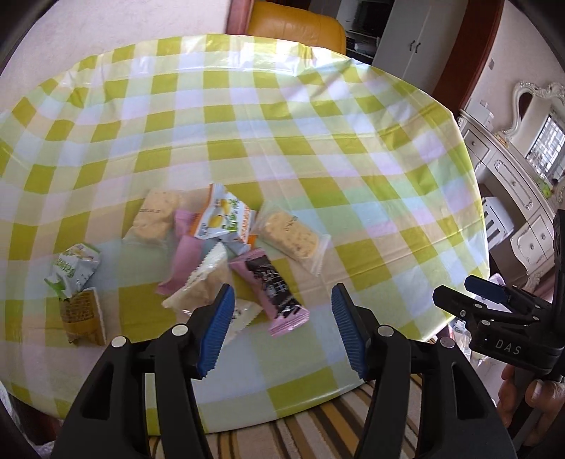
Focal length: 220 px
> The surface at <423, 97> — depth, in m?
0.334 m
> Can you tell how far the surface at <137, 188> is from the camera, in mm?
228 mm
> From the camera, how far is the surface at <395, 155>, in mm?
374 mm
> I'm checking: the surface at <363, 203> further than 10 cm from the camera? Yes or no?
Yes
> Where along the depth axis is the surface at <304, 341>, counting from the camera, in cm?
17.0 cm
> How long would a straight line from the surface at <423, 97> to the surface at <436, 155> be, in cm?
14.7 cm
